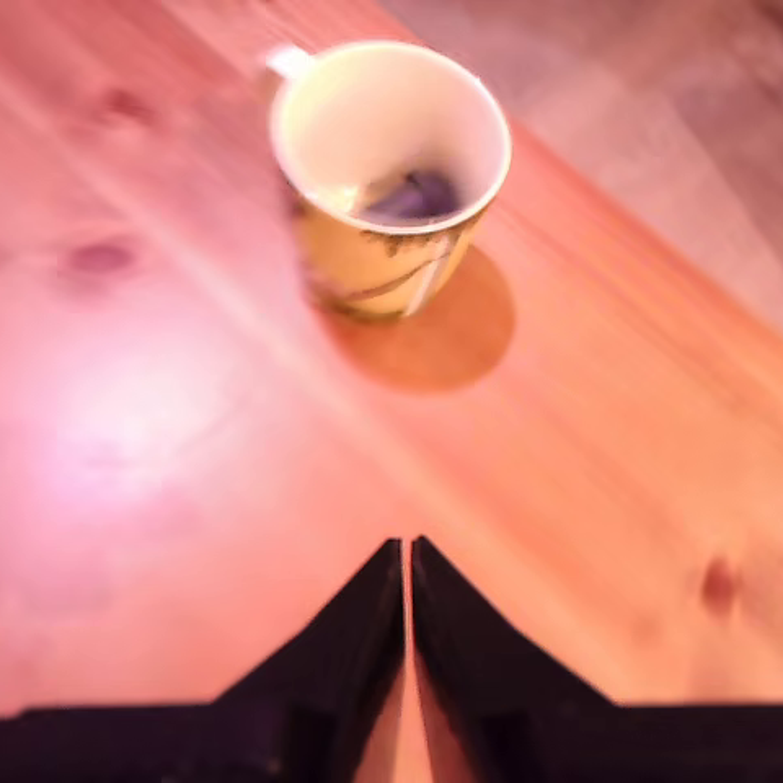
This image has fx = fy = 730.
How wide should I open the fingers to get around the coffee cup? about 8.1 centimeters
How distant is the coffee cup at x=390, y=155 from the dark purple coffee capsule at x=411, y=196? about 2.5 centimeters
